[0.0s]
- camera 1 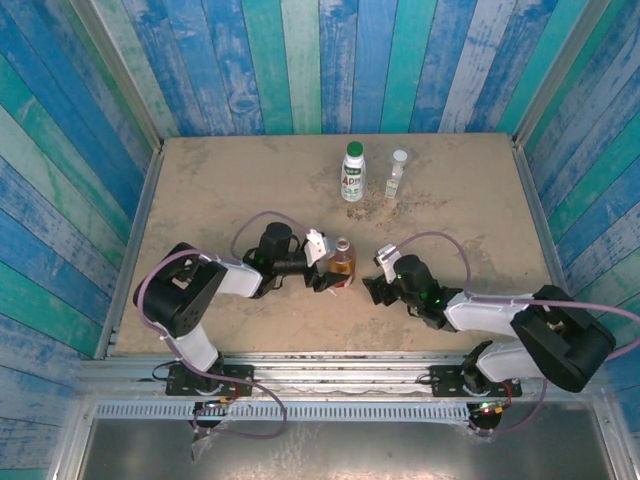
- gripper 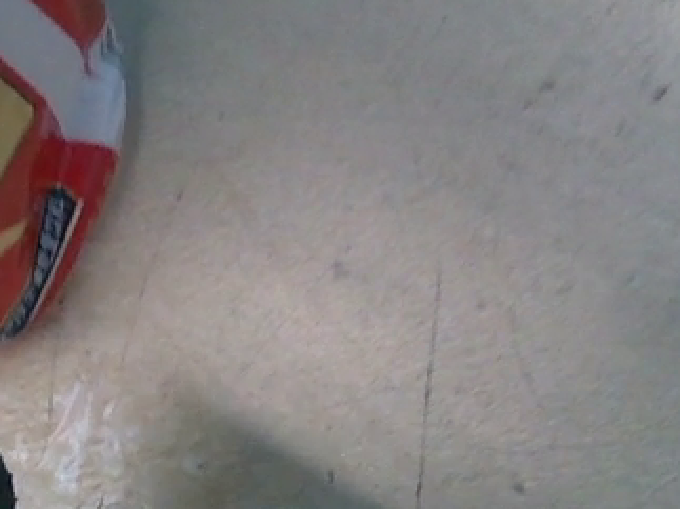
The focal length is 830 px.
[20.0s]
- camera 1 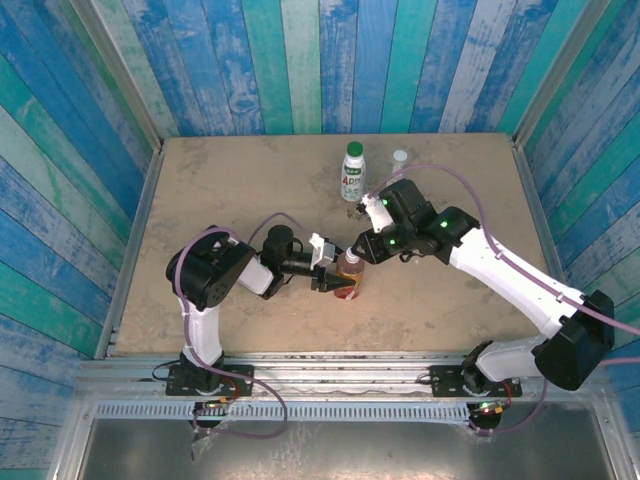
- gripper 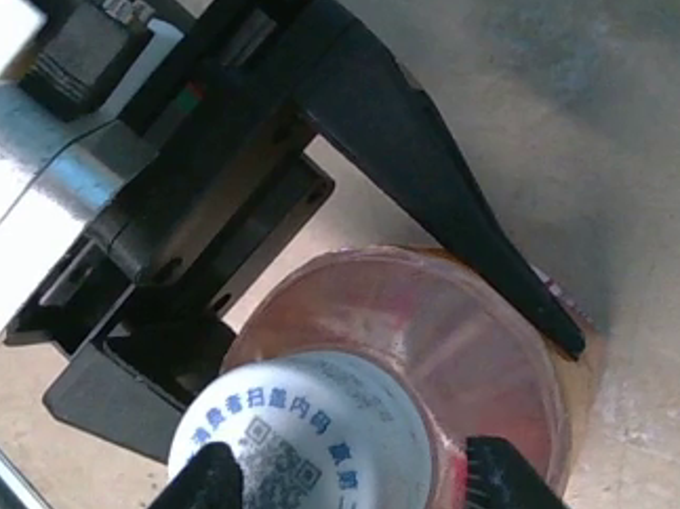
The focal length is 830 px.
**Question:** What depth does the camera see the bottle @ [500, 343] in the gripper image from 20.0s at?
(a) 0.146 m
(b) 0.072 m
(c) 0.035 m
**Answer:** a

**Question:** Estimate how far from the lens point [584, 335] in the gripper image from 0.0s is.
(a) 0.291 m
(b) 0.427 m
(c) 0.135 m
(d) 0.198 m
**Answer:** c

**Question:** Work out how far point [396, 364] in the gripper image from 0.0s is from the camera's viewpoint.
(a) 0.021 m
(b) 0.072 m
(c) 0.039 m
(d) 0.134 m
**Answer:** d

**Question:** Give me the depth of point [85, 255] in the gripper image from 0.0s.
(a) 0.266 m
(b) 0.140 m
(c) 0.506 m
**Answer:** b

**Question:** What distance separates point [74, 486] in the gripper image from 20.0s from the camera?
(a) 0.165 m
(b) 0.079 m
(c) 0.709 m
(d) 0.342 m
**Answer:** d

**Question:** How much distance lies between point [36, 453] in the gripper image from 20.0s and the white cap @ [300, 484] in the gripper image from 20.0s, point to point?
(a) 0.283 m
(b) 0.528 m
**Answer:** a

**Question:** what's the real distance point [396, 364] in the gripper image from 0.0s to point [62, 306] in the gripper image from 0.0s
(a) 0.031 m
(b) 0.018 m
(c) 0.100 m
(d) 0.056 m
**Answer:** d

